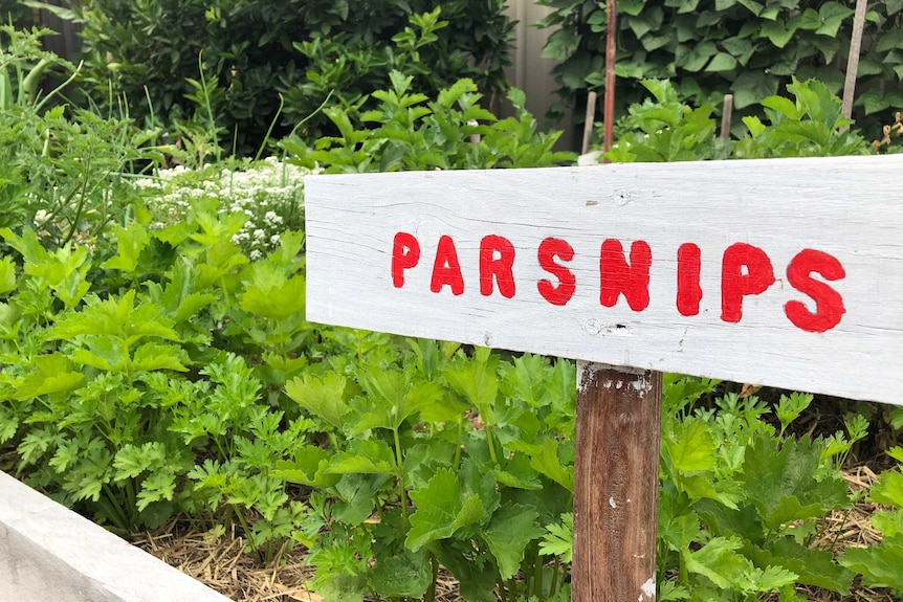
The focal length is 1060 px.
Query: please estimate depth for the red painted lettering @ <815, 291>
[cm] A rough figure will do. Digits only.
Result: 64
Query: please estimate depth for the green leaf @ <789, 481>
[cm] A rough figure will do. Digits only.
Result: 87
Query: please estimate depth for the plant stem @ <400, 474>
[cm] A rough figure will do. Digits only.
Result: 86
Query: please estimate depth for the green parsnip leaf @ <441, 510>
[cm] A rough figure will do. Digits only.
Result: 80
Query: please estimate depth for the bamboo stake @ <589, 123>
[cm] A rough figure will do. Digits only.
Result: 252
